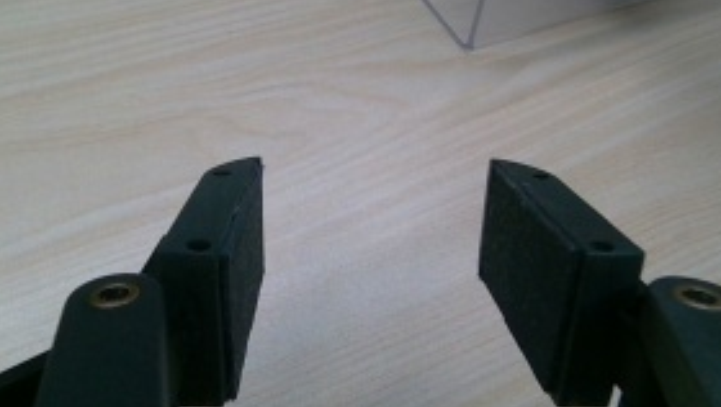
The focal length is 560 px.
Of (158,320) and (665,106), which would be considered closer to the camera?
(158,320)

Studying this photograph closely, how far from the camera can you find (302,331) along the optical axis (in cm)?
15.2

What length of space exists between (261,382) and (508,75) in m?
0.144

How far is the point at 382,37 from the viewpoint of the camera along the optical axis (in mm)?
222

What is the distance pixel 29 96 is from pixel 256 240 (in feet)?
0.451

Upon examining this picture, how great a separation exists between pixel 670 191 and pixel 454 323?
92 millimetres

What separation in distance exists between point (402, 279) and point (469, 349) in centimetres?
2.7

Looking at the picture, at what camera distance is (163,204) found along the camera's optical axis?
170mm

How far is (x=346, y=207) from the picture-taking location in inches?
6.91

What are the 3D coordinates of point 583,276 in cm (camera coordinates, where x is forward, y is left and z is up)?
(7.6, -3.0, -1.0)

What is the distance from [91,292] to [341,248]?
100mm

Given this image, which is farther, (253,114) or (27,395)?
(253,114)

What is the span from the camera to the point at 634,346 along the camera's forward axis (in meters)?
0.074

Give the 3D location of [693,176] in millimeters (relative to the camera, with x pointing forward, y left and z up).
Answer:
(194, -113, 9)

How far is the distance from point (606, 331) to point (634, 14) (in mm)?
207

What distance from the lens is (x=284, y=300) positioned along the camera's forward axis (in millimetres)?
156

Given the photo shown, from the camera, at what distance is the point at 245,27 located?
0.219 meters

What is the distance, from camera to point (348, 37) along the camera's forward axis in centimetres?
22.0

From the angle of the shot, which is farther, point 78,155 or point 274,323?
point 78,155

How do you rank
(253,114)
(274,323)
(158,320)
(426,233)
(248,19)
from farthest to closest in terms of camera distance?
(248,19) > (253,114) > (426,233) > (274,323) > (158,320)

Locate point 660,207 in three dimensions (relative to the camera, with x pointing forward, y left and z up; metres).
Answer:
(0.186, -0.098, -0.001)

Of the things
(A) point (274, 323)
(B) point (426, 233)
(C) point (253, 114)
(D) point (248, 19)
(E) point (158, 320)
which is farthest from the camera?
(D) point (248, 19)

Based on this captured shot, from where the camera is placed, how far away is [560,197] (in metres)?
0.092
